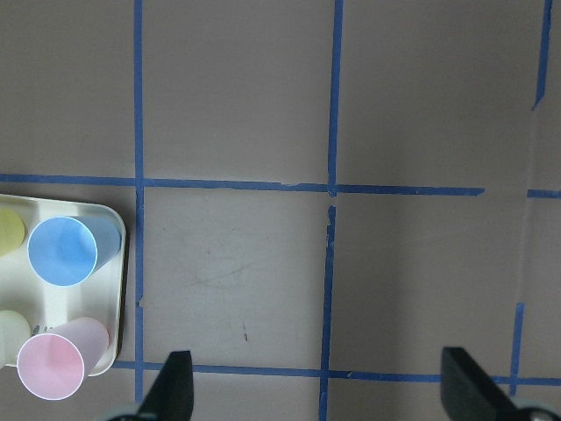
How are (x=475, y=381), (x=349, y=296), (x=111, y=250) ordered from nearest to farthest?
1. (x=475, y=381)
2. (x=111, y=250)
3. (x=349, y=296)

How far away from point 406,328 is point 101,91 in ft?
1.572

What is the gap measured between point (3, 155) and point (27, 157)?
32 mm

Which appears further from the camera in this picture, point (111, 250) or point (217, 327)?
point (217, 327)

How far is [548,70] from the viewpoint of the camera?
1.571 feet

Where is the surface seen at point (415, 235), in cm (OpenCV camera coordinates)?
(16.3, 2.9, 50.2)

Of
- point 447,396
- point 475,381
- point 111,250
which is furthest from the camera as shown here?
point 111,250

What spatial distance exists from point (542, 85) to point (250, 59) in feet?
1.143

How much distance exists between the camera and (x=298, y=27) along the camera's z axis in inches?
18.96

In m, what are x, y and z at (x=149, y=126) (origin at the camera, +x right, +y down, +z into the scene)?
(-0.164, -0.105, 0.498)

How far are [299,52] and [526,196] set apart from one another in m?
0.325

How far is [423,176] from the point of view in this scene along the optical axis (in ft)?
1.624

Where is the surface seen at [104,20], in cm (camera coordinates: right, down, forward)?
(-21.4, -23.0, 48.7)

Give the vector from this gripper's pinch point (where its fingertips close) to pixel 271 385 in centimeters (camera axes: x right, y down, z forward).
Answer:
(-2.8, 16.7, 36.7)

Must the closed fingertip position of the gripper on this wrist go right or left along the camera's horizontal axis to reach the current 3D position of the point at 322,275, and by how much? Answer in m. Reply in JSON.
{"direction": "right", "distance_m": 0.037}

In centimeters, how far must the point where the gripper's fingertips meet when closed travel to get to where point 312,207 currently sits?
34.9

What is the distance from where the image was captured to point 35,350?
45.2 cm

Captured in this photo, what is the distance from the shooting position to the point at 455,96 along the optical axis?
0.485m

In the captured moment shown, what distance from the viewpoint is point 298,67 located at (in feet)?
1.596

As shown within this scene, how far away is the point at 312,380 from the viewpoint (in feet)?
1.721

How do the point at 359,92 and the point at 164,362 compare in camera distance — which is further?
the point at 164,362

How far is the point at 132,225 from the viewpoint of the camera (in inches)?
20.14

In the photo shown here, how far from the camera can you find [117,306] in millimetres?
516

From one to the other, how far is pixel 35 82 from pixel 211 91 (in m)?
0.218

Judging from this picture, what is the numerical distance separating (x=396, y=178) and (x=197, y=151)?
24.6 cm

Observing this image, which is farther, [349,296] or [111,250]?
[349,296]

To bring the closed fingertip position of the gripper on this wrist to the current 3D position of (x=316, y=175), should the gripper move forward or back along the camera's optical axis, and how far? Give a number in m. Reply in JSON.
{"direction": "forward", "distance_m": 0.338}
